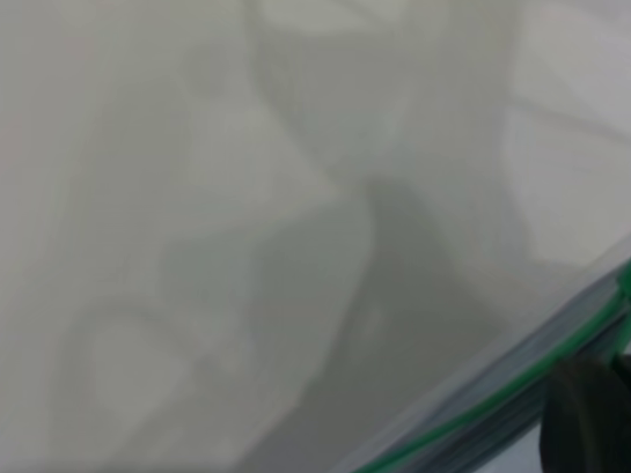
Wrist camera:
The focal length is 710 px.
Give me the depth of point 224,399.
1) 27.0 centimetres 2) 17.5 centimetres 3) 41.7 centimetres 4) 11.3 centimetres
1)

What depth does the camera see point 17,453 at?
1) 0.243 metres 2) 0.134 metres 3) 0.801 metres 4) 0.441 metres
1)

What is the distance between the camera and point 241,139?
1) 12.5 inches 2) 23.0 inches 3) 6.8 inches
1)

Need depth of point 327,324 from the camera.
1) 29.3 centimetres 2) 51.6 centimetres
1)

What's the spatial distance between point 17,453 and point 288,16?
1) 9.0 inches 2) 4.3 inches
1)

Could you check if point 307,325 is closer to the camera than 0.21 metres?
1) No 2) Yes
1)

